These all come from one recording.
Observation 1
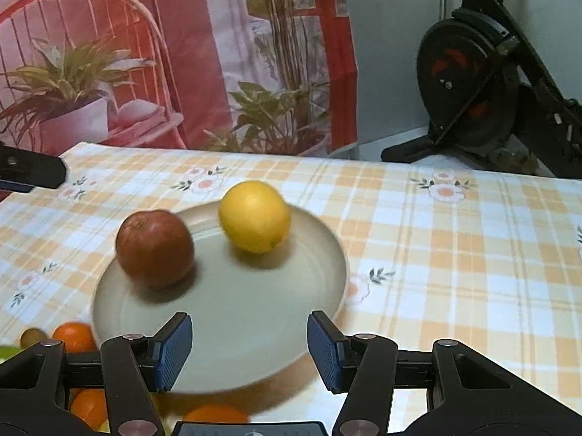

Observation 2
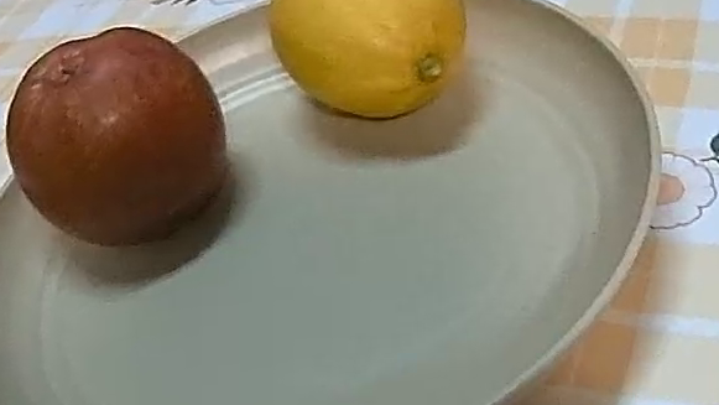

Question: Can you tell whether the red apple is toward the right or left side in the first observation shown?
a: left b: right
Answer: a

